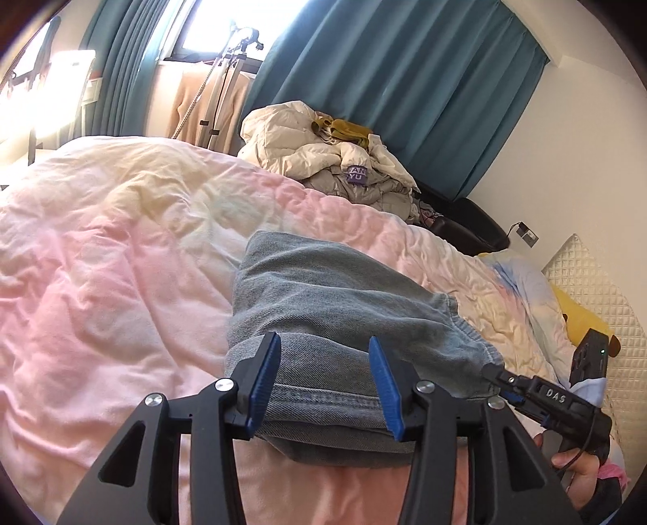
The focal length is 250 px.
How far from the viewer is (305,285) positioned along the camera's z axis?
0.667 ft

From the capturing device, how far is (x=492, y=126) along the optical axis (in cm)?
126.4

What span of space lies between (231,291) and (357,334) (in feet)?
0.497

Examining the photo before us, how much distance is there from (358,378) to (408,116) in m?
1.600

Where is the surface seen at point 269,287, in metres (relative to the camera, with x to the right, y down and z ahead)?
(-0.044, 0.010, 0.200)

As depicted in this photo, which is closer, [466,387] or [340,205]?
[466,387]

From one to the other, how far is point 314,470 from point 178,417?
0.153 m

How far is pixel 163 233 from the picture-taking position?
0.260 metres

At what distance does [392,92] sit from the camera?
1.110m

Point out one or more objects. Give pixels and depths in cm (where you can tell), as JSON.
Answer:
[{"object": "bed", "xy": [101, 263]}, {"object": "jeans", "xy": [336, 307], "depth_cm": 19.0}]

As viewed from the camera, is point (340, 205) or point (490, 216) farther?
point (490, 216)

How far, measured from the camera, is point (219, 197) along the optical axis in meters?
0.354

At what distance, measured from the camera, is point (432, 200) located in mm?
1653

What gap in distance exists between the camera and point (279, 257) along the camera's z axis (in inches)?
9.08

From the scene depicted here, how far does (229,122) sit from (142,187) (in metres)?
1.148

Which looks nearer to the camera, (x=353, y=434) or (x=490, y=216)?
(x=353, y=434)

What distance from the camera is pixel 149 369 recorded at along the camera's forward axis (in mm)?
158

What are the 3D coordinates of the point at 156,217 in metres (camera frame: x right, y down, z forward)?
(-0.218, -0.076, 0.266)
